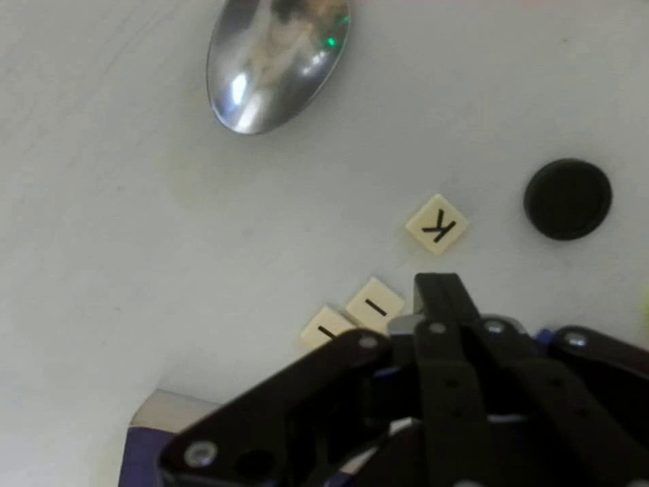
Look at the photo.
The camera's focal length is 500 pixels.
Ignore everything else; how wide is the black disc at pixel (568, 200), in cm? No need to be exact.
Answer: I'd say 3 cm.
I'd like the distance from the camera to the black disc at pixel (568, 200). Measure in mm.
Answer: Estimated at 190 mm.
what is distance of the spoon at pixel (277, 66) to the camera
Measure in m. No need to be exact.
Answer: The camera is 0.16 m from the spoon at pixel (277, 66).
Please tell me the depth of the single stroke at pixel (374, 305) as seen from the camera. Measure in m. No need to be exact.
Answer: It's 0.21 m away.
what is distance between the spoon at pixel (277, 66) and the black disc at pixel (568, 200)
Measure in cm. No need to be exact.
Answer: Around 12 cm.
